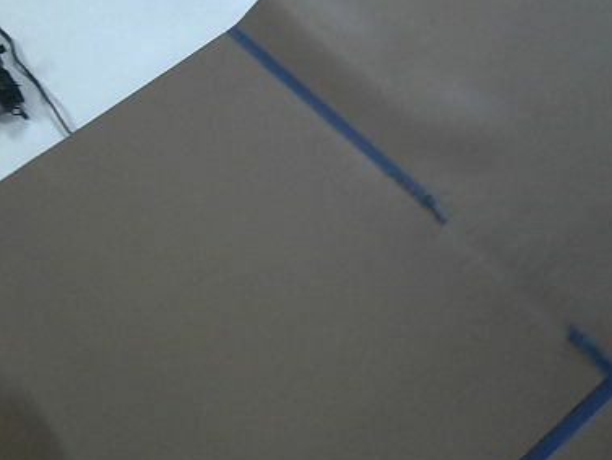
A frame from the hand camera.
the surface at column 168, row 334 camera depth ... 0.490 m
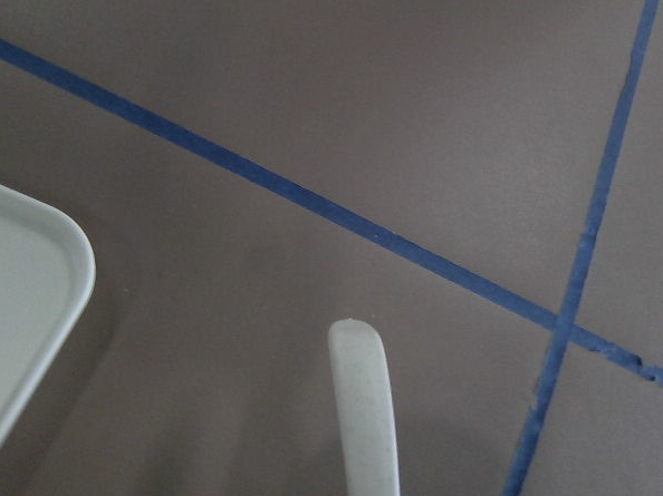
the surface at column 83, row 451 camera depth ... 0.218 m
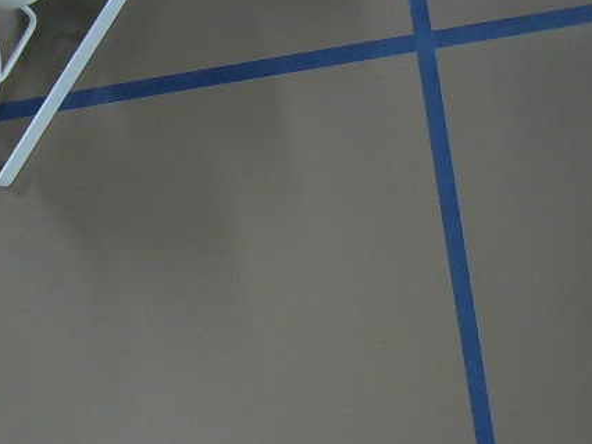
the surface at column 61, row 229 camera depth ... 0.371 m
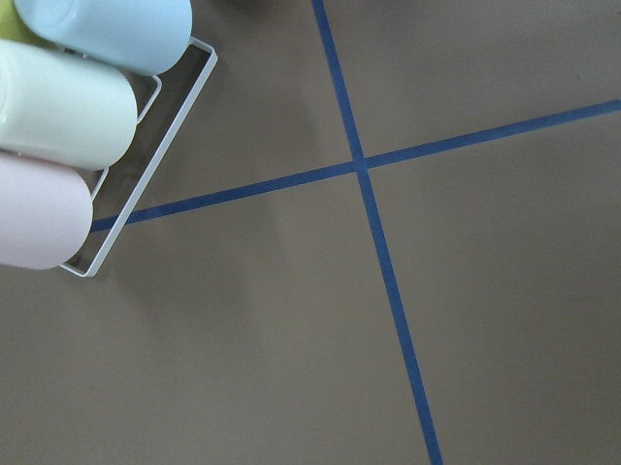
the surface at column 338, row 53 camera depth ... 0.398 m
